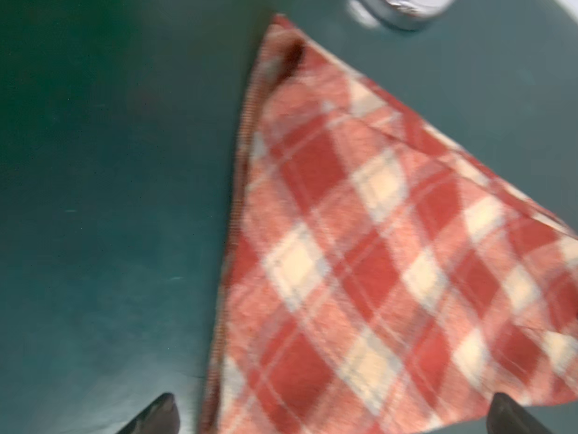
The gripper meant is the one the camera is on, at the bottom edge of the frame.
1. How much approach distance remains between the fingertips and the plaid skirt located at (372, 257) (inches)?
About 6in
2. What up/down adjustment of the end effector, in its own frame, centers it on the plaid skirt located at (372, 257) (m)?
0.04m down
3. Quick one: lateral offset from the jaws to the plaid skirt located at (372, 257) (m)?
0.03m right
